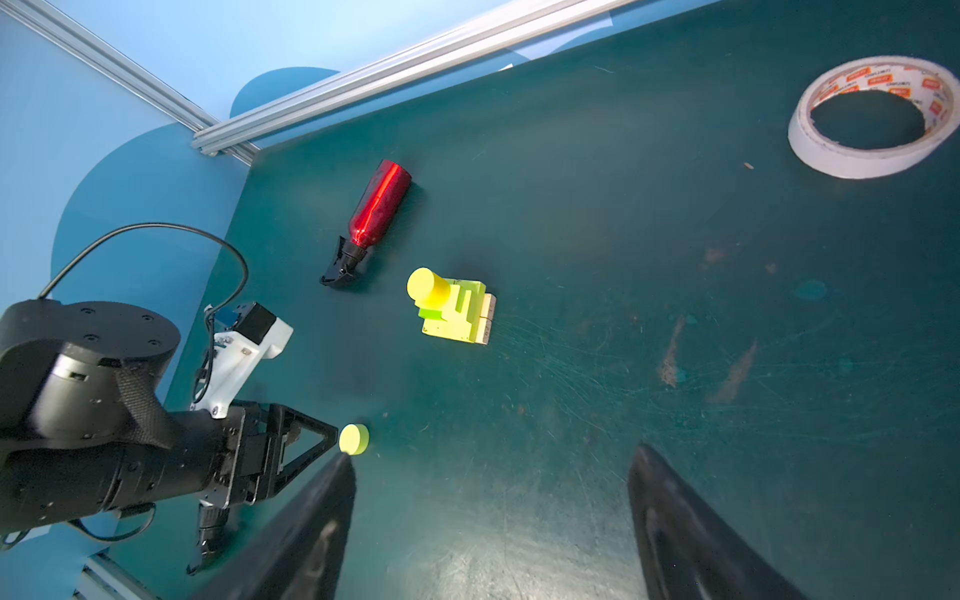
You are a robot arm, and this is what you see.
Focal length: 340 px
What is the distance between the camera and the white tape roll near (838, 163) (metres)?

Its depth is about 0.270 m.

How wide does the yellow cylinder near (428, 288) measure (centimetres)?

The yellow cylinder near (428, 288): about 4.2 cm.

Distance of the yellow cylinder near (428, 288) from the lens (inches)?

12.5 in.

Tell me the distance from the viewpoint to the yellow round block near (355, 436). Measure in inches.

Looks like 15.0 in.

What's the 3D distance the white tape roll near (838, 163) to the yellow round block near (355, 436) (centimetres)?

Approximately 51.1 cm.

